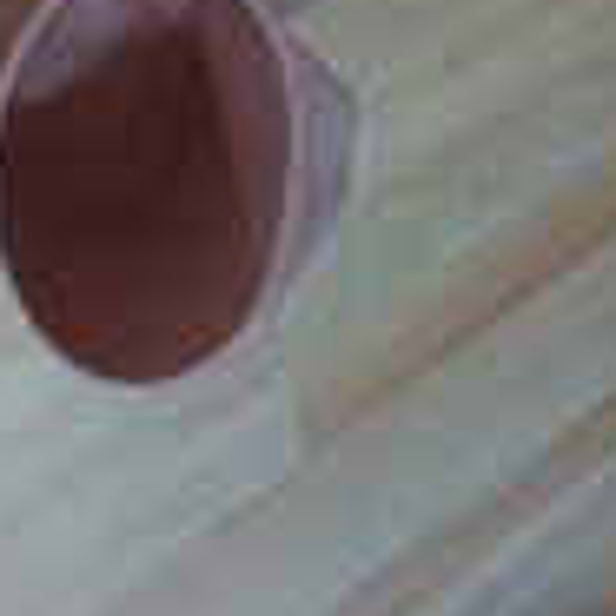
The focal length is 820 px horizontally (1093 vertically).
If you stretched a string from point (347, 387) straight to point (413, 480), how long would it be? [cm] 6.1
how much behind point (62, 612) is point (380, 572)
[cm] 7.5
